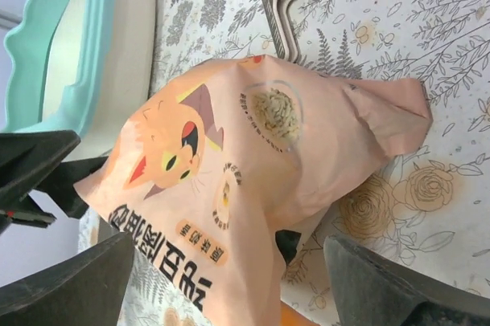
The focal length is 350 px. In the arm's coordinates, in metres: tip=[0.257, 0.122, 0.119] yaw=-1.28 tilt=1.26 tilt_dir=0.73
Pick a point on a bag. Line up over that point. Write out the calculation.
Bag: at (261, 136)
Going straight down, the gripper lands at: (379, 243)
Offset right in the picture ~ -0.028 m
Offset up in the picture ~ 0.063 m
Picture right, in the arm's axes = (cos(yaw), sin(yaw)) = (cos(-1.28), sin(-1.28)) = (0.287, -0.958)
Picture up, in the arm's axes = (-sin(yaw), cos(yaw)) = (0.958, 0.287)
Move = offset right * picture right + offset up * picture up = -0.028 * (0.287, -0.958) + 0.063 * (0.958, 0.287) = (0.052, 0.045) m
Target = tip + move = (0.257, 0.122) + (0.052, 0.045) = (0.309, 0.167) m
Length of the move = sqrt(0.052**2 + 0.045**2) = 0.069 m
Lined up before moving (within 0.02 m)? 0.069 >= 0.02, so no
